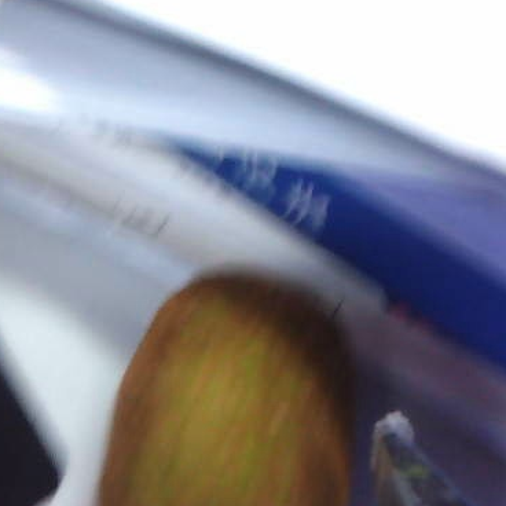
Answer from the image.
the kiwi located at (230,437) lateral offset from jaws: right: 1.7 cm
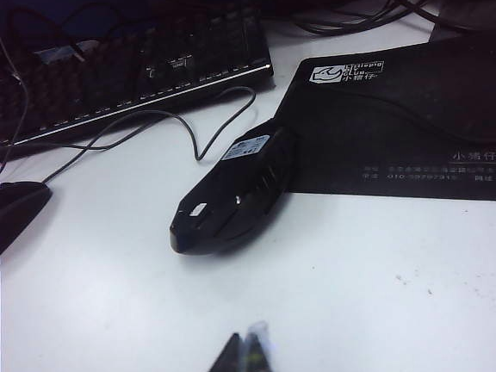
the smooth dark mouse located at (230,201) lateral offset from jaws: left: 2.4 cm
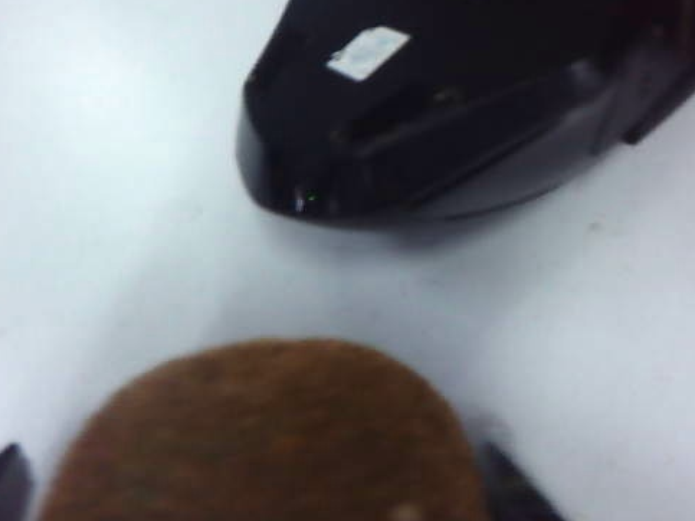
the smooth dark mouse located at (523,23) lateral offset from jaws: right: 3.7 cm
